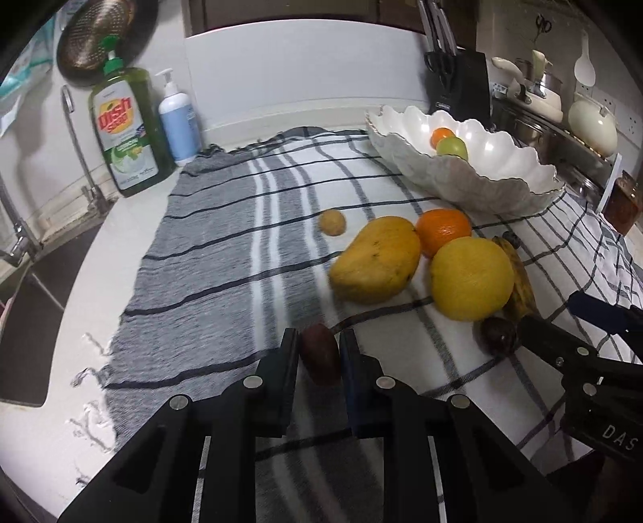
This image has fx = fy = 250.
From the viewpoint of this photo, the mango at (x=376, y=260) is 14.8 centimeters away.
The small dark red fruit at (x=320, y=359) has a depth from the camera of 11.1 centimeters.
The distance separating the striped cloth at (x=209, y=258) and the white scalloped bowl at (x=474, y=189) is roughly 24.8 centimeters.
